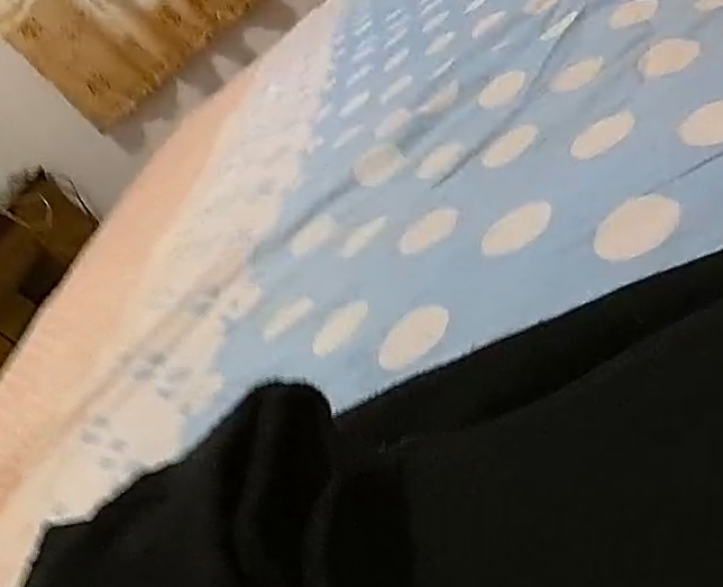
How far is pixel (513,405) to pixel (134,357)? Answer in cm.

36.8

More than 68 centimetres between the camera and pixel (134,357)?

No

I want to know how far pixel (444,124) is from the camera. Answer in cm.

39.8

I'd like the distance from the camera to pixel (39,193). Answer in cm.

243.2

